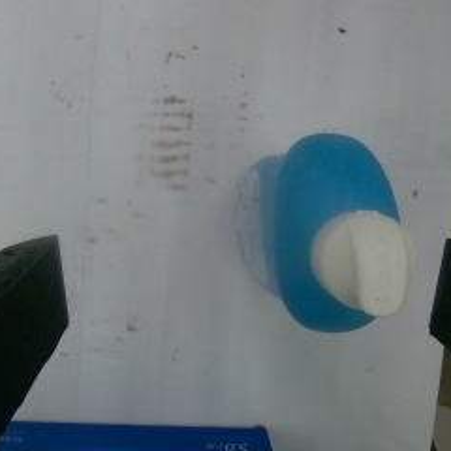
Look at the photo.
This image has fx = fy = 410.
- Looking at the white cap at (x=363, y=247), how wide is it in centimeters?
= 3.3
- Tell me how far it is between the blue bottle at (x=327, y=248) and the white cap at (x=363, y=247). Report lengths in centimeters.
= 1.3
